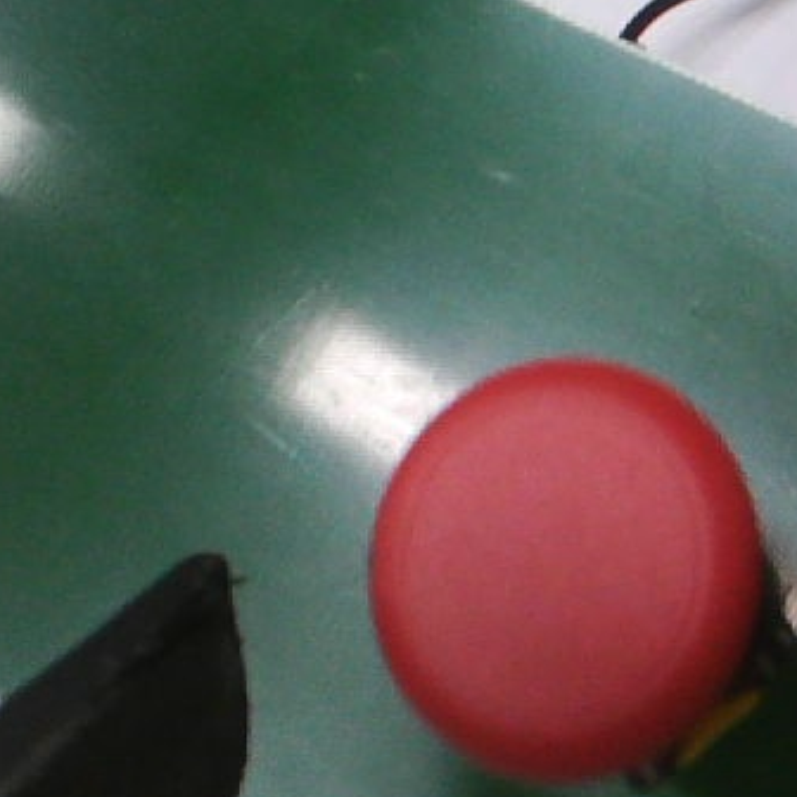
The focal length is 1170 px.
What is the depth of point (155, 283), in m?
0.21
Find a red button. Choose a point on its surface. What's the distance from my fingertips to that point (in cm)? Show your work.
Where the fingertips would meet: at (604, 632), depth: about 11.7 cm
Red button: at (568, 546), depth: about 10.4 cm
Ahead = object depth - fingertip depth = 10.4 - 11.7 = -1.3 cm
Right of the fingertips: about -0.4 cm
Down from the fingertips: about -1.1 cm
Distance = sqrt(ahead^2 + right^2 + down^2) = sqrt((-1.3)^2 + (-0.4)^2 + (-1.1)^2) = 1.7 cm
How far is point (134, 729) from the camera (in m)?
0.09
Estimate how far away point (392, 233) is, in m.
0.20
